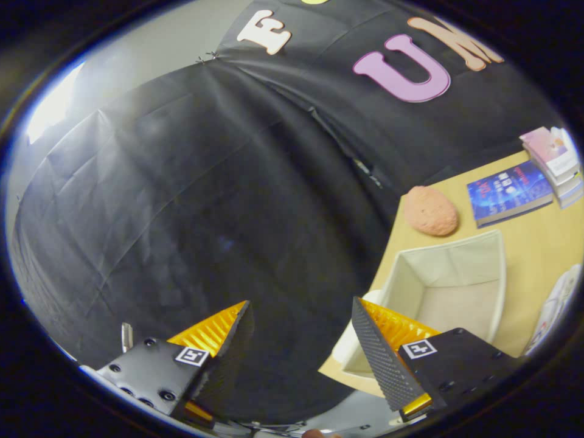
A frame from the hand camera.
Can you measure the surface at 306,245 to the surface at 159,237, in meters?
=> ~0.455 meters
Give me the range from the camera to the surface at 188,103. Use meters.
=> 0.577 meters.
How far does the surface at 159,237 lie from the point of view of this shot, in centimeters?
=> 46.9 centimeters, roughly.
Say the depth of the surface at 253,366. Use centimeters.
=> 45.5 centimeters, roughly.
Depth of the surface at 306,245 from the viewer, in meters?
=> Depth: 0.640 meters.
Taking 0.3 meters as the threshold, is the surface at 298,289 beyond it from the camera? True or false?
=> True
